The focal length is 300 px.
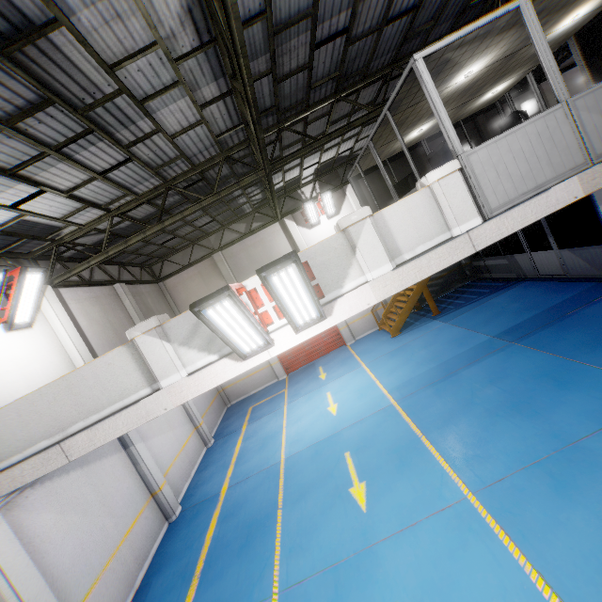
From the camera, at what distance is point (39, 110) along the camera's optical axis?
484 cm

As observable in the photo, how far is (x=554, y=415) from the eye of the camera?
6059 millimetres

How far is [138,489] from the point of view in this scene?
28.5 ft

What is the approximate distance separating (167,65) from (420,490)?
9200 mm

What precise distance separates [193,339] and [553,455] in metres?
6.63

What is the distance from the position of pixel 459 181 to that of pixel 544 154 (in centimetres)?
157

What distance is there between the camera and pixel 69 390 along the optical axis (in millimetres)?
5320

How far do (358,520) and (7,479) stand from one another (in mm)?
6458

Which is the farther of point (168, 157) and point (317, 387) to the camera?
point (317, 387)

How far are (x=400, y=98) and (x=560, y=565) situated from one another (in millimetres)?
8040

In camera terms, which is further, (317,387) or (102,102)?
(317,387)

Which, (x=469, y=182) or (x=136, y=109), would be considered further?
(x=136, y=109)

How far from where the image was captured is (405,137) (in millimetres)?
9438

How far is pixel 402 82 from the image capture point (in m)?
5.54

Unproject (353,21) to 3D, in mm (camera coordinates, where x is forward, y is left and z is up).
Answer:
(6414, -1112, 5963)

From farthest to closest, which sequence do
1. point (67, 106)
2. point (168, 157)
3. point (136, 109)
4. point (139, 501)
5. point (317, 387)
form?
point (317, 387)
point (139, 501)
point (168, 157)
point (136, 109)
point (67, 106)

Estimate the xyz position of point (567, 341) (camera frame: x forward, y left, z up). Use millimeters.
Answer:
(8000, -7088, -1087)

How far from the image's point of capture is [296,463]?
884 centimetres

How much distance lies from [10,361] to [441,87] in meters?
11.7

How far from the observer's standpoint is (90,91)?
5.05 m

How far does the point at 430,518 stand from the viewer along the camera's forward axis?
5301 millimetres

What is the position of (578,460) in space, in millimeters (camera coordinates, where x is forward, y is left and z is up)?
(5008, -4609, -2653)

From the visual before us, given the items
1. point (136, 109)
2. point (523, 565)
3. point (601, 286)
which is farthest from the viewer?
point (601, 286)
